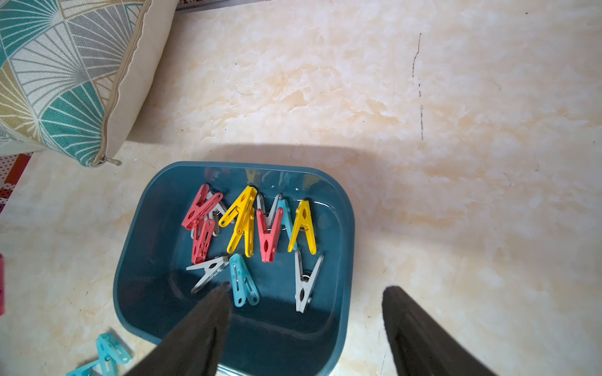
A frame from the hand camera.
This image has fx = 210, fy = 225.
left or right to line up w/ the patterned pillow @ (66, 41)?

Left.

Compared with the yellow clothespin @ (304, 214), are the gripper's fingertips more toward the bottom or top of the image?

Bottom.

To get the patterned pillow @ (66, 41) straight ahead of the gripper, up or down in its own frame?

Up.

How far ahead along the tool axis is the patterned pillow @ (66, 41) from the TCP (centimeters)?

23.5 centimeters.

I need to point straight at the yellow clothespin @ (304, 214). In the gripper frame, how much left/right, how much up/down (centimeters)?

Right 0.1 centimeters; down 4.7 centimeters.

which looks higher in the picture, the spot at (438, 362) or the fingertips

The fingertips.

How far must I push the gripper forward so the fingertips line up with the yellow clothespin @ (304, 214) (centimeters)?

13.8 centimeters.

